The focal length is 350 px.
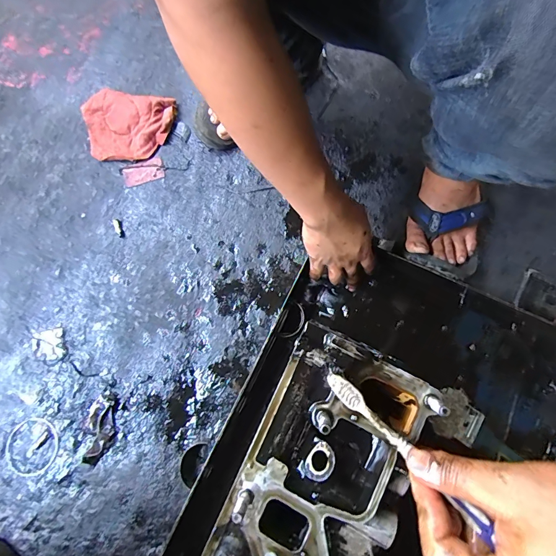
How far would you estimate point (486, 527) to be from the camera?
241mm

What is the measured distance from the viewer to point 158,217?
59.5 centimetres

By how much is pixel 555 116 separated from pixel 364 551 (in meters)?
0.304

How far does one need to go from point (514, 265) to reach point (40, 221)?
0.777m

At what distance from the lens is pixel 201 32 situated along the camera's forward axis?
0.224 metres

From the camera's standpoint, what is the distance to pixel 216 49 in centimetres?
23.3

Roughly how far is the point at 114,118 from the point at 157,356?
1.398 ft

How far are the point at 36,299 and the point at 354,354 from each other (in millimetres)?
547

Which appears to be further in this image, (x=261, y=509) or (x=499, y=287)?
(x=499, y=287)

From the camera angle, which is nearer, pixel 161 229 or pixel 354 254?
pixel 354 254

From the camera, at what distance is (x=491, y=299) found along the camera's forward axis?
1.735ft

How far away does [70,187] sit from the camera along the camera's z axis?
61.7 centimetres

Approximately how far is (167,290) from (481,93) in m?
0.496

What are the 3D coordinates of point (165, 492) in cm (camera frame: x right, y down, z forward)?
(-15.8, 29.8, 52.7)

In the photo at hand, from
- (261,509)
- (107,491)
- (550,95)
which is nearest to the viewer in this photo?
(550,95)

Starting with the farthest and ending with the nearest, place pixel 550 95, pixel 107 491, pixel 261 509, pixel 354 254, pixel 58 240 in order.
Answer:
pixel 58 240 > pixel 107 491 > pixel 354 254 > pixel 261 509 > pixel 550 95

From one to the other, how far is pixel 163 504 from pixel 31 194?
0.545 meters

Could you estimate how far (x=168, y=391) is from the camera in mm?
550

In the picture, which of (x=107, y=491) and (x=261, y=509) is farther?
(x=107, y=491)

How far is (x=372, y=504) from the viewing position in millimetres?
261

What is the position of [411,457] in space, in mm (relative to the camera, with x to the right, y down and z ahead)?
(89, 118, 246)

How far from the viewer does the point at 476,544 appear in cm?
24.8

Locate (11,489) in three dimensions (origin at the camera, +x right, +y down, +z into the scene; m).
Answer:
(-0.380, 0.298, 0.537)
